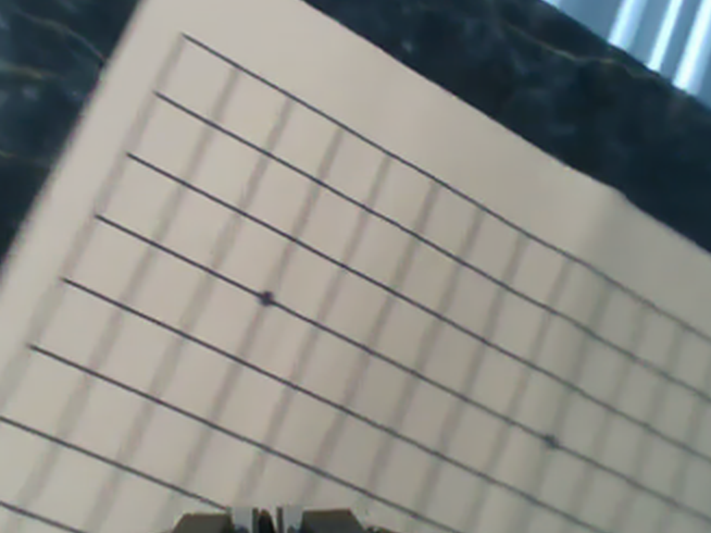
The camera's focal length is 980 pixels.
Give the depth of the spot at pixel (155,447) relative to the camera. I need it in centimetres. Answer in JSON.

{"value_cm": 32.6}

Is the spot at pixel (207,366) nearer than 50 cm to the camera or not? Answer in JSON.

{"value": true}

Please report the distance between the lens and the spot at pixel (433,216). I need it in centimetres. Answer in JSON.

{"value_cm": 38.1}

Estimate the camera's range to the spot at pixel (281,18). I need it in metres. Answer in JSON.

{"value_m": 0.356}

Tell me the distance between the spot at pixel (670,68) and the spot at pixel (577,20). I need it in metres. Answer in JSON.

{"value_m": 0.053}

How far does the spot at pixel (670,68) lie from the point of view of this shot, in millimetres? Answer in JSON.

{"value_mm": 440}

